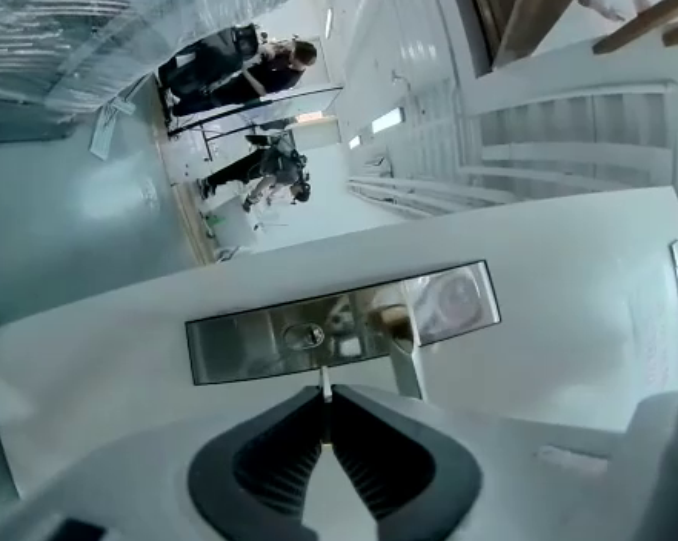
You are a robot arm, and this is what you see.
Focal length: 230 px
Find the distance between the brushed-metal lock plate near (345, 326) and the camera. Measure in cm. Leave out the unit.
19.1

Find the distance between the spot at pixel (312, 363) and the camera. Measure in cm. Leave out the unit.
18.2

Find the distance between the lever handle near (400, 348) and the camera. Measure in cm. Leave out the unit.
19.2

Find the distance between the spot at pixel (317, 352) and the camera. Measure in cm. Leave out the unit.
18.5

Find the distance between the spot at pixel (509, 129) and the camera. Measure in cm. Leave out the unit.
114.4

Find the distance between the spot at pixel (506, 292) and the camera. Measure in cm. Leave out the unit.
21.6

